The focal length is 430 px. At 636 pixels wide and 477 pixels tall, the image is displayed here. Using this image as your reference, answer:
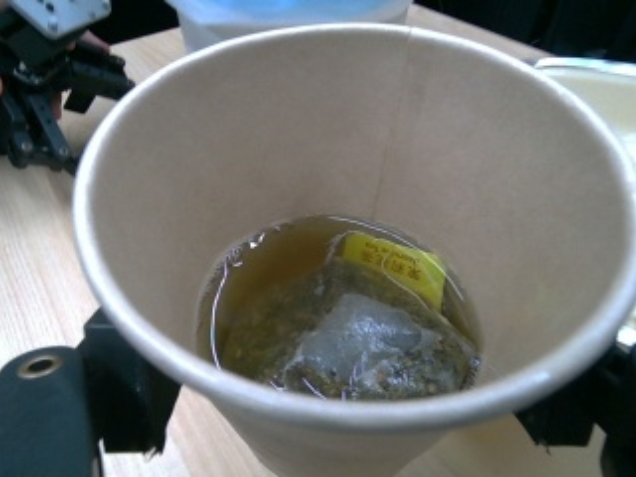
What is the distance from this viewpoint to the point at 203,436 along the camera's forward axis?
7.87 inches

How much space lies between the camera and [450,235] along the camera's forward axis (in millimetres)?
114

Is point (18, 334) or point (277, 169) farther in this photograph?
point (18, 334)

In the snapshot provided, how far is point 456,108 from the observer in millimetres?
94

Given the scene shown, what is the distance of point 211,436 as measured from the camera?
0.200 m

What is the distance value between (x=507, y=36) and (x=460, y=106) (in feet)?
5.908

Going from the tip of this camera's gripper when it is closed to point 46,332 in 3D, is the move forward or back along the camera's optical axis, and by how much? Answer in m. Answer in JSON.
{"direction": "forward", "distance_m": 0.120}

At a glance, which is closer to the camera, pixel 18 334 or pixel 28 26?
pixel 18 334

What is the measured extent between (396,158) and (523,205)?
38 millimetres

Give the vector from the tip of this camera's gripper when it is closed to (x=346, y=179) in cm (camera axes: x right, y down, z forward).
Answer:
(0.6, -2.3, 1.4)

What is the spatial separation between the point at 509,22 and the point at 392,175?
1771mm

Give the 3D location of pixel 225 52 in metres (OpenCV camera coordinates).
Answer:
(-0.019, -0.038, 0.086)

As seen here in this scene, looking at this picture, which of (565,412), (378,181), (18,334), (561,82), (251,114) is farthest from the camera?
(18,334)

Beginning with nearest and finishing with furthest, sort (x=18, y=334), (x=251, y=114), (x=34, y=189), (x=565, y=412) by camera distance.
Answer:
1. (x=565, y=412)
2. (x=251, y=114)
3. (x=18, y=334)
4. (x=34, y=189)

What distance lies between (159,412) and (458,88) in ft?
0.281

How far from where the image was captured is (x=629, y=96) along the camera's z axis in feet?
0.612

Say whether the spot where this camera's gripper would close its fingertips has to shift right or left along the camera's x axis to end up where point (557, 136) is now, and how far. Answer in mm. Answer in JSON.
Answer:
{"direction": "right", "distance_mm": 40}

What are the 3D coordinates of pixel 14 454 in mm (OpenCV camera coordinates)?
(-36, 25, 48)

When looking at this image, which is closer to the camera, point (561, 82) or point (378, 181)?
point (378, 181)

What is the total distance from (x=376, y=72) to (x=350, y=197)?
0.142 feet

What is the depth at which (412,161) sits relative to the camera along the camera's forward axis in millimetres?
113

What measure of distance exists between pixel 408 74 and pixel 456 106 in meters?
0.013

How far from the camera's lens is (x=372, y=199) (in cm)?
13.1

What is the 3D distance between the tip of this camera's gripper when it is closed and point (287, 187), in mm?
26

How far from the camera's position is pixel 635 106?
187mm

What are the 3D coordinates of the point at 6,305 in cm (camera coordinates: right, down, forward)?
(-18.5, 4.0, 24.5)

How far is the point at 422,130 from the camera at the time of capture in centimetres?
10.3
